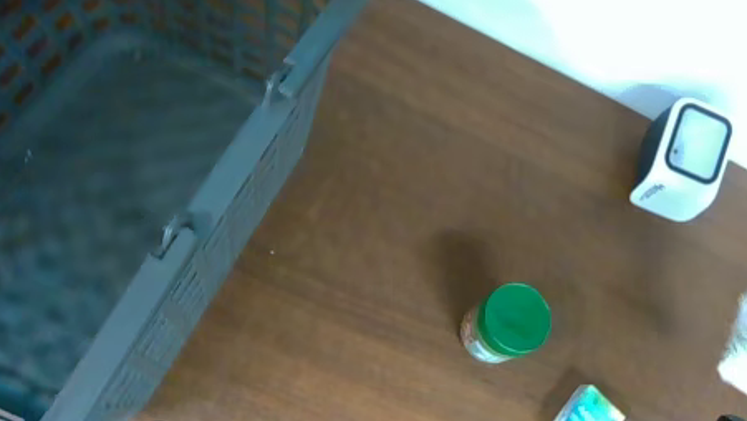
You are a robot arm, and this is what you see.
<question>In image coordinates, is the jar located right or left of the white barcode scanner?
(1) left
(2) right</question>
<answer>(1) left</answer>
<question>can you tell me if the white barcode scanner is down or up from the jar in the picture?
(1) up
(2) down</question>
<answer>(1) up</answer>
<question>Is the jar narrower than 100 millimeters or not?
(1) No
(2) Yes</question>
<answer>(2) Yes</answer>
